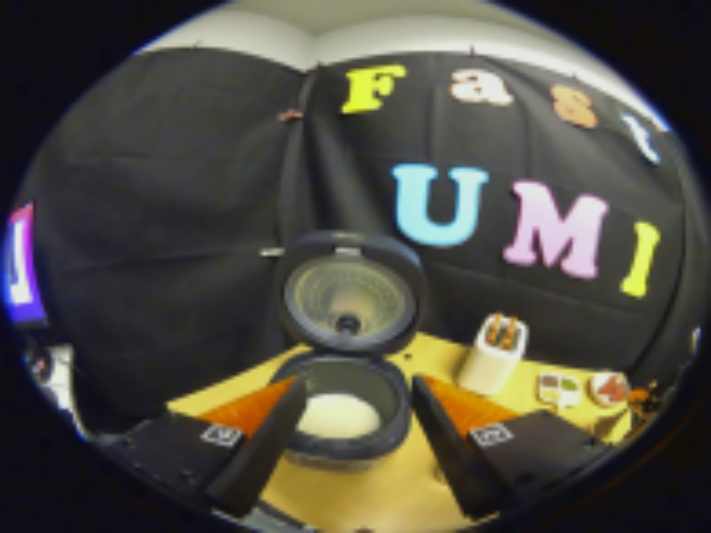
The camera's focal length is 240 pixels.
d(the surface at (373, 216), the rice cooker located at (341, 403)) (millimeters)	703
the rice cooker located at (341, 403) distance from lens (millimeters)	383
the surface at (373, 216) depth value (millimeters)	858
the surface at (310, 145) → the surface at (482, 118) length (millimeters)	725
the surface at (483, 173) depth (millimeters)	636
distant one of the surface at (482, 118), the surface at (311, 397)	surface at (482, 118)
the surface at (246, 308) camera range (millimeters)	929
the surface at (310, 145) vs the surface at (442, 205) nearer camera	surface at (442, 205)
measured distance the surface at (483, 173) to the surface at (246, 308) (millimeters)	1081
